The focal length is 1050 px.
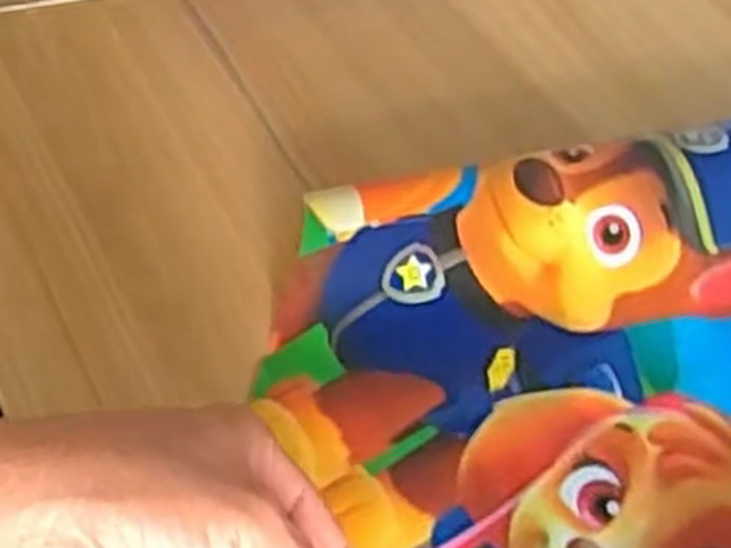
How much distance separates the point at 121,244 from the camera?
403mm

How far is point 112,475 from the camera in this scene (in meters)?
0.25

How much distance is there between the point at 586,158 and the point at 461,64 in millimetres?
81

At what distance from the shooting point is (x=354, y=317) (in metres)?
0.40

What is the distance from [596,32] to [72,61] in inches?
9.57

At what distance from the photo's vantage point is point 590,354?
0.41m

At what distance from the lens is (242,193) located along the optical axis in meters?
0.42

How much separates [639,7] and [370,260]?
21.6 centimetres

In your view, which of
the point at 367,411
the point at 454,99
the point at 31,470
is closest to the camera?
the point at 31,470

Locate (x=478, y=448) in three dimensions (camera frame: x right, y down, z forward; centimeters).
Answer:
(3.6, 5.8, 38.5)

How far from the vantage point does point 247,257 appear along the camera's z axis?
0.40m

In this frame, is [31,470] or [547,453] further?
[547,453]

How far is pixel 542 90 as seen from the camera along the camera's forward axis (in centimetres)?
48.7

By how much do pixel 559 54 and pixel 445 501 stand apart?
224 millimetres

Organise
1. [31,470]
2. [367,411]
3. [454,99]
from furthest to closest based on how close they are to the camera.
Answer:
[454,99] → [367,411] → [31,470]

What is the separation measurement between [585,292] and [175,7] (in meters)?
0.21

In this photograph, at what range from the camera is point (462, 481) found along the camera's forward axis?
37.8 cm

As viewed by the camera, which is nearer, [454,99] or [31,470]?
[31,470]

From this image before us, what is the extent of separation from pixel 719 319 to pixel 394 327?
0.404 ft

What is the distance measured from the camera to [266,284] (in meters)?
0.40

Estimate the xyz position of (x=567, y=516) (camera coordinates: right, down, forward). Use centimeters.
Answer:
(6.3, 7.8, 38.0)

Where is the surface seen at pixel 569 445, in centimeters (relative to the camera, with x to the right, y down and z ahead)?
(6.7, 5.7, 39.3)
